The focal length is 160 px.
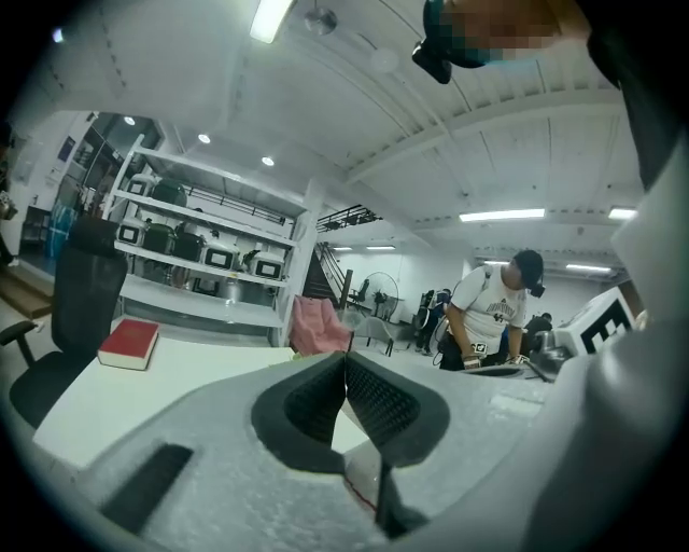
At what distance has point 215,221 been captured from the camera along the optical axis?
116.3 cm

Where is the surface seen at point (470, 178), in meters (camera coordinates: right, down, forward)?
(1.780, -1.327, 1.741)

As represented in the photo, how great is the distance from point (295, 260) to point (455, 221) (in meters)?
3.232

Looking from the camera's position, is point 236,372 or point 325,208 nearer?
point 236,372

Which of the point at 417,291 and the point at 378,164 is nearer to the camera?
the point at 378,164

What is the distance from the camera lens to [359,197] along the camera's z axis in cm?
275.4

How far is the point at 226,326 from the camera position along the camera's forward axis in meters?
1.821

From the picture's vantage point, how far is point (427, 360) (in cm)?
283.6

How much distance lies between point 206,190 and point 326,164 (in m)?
1.756

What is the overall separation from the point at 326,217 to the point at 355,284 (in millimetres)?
3857

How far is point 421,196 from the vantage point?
8.691ft

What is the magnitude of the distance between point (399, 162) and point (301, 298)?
2359mm

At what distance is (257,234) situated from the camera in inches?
55.03

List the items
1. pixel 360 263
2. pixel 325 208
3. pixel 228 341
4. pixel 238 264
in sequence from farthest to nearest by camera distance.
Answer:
pixel 325 208
pixel 360 263
pixel 228 341
pixel 238 264

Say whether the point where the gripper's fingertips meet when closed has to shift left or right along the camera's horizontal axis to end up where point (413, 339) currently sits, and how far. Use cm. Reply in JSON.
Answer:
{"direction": "right", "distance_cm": 191.4}

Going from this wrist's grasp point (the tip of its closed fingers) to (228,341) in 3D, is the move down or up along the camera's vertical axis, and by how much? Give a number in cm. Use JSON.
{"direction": "down", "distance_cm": 78.4}

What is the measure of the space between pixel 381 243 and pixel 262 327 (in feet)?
15.724

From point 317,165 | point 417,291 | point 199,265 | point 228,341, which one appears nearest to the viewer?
point 199,265

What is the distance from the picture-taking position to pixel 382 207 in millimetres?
3055

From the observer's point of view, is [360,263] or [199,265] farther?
[360,263]

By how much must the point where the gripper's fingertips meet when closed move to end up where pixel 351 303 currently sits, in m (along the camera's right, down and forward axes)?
(0.264, 1.098, 5.882)

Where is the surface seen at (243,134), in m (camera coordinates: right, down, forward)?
(-1.356, -1.875, 1.577)

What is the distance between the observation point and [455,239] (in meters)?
4.001

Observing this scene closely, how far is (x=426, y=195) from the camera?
2.564 meters

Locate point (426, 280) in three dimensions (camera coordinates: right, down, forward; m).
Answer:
(2.410, 0.236, 4.425)

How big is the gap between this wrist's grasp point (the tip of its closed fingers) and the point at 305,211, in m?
1.890

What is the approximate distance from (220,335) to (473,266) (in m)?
6.059
